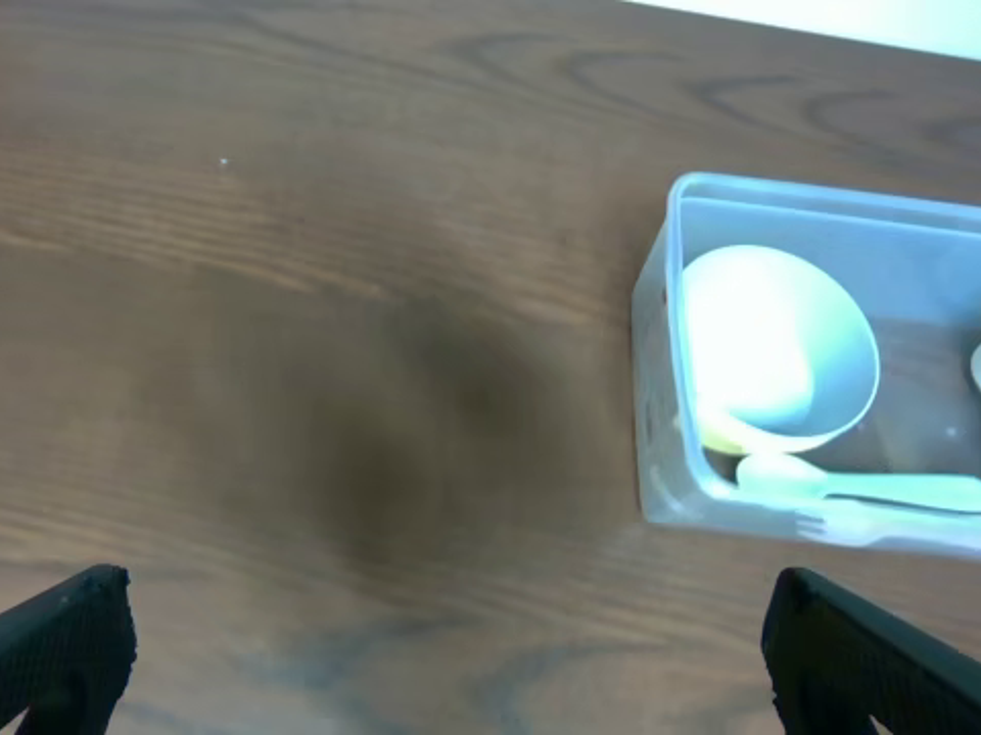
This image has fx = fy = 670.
How much approach distance remains between the fingertips and the container at (941, 266)?
1: 13.6 centimetres
2: 31.8 centimetres
3: 8.9 centimetres
4: 20.8 centimetres
Answer: 2
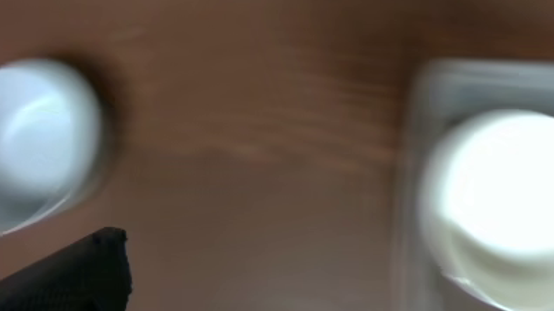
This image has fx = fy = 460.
How much approach distance remains between the fingertips and the white bowl at (10, 135)?
1: 60.4 centimetres
2: 38.3 centimetres
3: 15.4 centimetres
4: 24.3 centimetres
Answer: 4
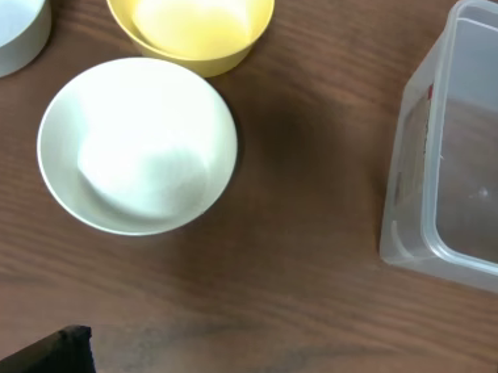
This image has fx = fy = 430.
How much approach distance remains between the fingertips and the white cup at (137, 141)?
1: 22.5 centimetres
2: 41.3 centimetres
Answer: 1
